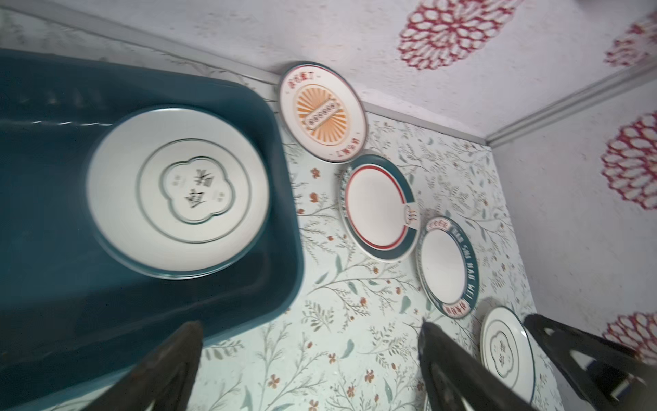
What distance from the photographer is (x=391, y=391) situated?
0.34 m

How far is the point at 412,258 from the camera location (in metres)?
0.43

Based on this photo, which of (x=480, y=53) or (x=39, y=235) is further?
(x=480, y=53)

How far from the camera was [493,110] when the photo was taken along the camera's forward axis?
1.955 ft

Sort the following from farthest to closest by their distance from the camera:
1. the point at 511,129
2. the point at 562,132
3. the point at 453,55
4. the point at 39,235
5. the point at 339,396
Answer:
the point at 511,129
the point at 562,132
the point at 453,55
the point at 339,396
the point at 39,235

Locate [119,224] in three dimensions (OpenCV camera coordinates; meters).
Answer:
(-0.184, 0.019, 0.223)

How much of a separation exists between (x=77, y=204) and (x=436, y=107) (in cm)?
68.1

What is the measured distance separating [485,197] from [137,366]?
0.74m

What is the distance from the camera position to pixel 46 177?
224 mm

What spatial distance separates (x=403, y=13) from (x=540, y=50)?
0.997 ft

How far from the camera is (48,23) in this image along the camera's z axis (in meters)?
0.27

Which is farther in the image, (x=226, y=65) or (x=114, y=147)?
(x=226, y=65)

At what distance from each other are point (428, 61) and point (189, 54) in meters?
0.41

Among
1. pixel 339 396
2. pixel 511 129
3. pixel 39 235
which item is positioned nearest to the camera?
pixel 39 235

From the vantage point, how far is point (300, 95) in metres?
0.39

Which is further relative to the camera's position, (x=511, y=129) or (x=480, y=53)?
(x=511, y=129)

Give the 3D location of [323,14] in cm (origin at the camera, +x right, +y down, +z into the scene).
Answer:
(2.2, -26.0, 33.5)

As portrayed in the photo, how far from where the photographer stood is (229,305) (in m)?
0.27

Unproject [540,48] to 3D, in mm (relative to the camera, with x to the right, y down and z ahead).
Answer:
(432, -269, 426)

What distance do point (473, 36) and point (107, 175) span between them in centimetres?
56.2

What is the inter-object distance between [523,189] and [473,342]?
0.47 m

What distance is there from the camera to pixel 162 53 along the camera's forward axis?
31.4 cm

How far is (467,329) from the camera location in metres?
0.45
